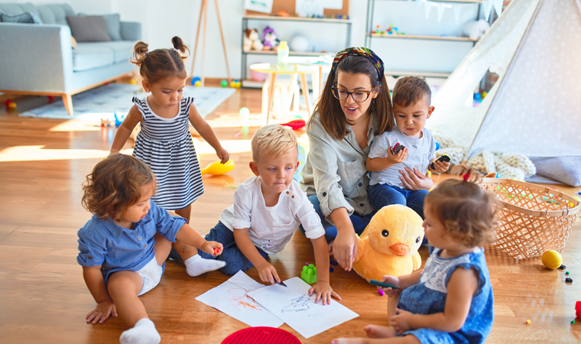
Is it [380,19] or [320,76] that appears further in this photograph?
[380,19]

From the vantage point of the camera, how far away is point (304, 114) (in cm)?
359

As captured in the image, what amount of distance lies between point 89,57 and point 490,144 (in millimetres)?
2876

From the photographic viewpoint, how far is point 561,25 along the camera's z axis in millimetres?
2256

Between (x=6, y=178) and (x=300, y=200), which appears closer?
(x=300, y=200)

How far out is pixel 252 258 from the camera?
4.09 feet

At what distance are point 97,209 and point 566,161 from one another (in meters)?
2.16

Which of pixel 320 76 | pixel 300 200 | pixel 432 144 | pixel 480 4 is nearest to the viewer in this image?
pixel 300 200

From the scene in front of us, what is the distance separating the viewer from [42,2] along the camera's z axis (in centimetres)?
415

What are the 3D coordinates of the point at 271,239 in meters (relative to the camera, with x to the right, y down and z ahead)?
(-0.05, 0.20, 1.34)

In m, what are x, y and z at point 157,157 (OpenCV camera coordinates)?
(-0.42, -0.04, 1.43)

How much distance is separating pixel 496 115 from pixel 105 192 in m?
2.04

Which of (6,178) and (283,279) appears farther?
(6,178)

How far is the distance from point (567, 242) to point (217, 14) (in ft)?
13.2

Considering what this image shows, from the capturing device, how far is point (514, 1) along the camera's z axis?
2502 mm

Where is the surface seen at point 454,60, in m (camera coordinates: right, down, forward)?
(1.74, -1.18, 4.86)

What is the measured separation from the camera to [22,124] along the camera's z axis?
2961 mm

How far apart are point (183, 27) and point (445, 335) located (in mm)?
4674

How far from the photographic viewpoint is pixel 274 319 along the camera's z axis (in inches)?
42.9

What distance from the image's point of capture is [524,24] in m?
2.37

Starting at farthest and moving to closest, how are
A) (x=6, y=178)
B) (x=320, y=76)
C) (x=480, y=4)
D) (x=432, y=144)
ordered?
(x=480, y=4) > (x=320, y=76) > (x=6, y=178) > (x=432, y=144)

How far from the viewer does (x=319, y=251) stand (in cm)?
124

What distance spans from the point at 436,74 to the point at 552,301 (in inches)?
148
